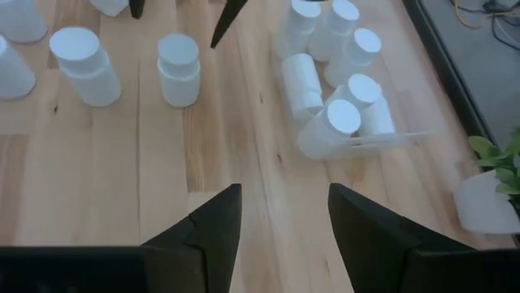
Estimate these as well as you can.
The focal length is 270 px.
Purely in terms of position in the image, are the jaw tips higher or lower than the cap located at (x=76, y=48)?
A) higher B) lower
B
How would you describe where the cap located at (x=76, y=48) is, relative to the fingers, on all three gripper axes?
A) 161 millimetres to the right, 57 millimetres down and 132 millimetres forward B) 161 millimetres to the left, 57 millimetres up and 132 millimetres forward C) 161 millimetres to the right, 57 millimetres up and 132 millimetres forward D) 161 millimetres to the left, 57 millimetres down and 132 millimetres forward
B
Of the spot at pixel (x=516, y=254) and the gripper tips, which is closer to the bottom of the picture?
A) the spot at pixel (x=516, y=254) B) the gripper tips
A
